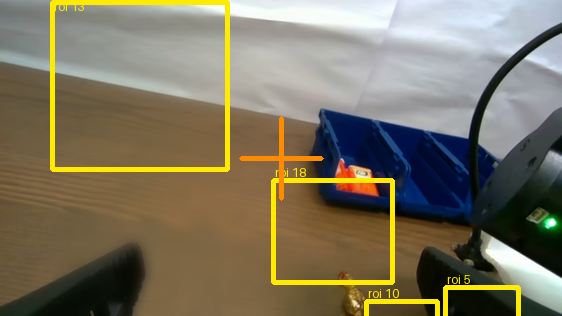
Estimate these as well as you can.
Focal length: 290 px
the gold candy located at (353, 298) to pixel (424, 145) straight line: 12.6 inches.
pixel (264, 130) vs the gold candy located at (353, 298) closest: The gold candy located at (353, 298).
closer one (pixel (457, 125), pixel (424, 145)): Pixel (424, 145).
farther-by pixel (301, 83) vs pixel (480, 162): 3.9 inches.
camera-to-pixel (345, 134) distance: 19.4 inches.
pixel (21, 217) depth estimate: 11.0 inches.
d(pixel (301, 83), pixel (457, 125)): 14.3 inches.
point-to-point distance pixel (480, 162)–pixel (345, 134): 9.0 inches.
